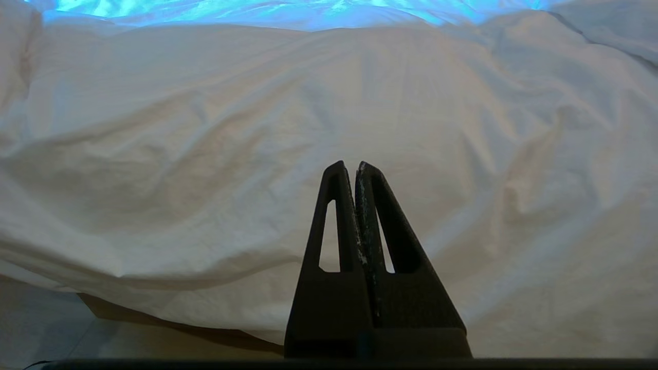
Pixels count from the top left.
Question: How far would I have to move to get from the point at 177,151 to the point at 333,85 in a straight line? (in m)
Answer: ~0.197 metres

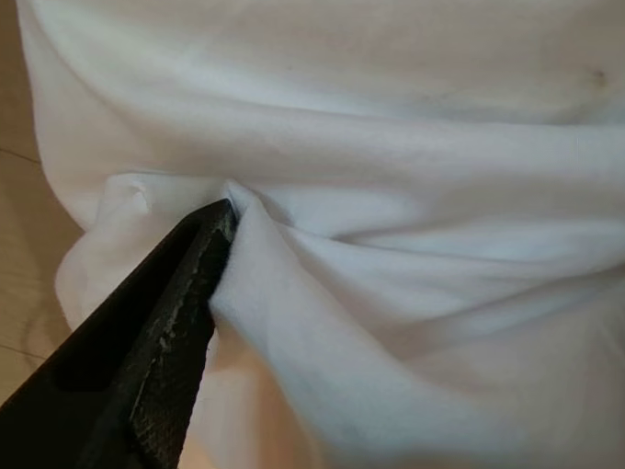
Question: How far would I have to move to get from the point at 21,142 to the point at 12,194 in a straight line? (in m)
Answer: ~0.056 metres

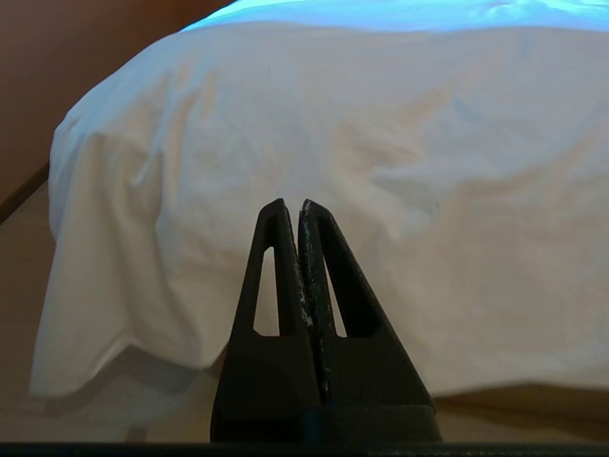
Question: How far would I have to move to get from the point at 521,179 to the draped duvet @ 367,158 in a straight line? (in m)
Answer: ~0.149 metres

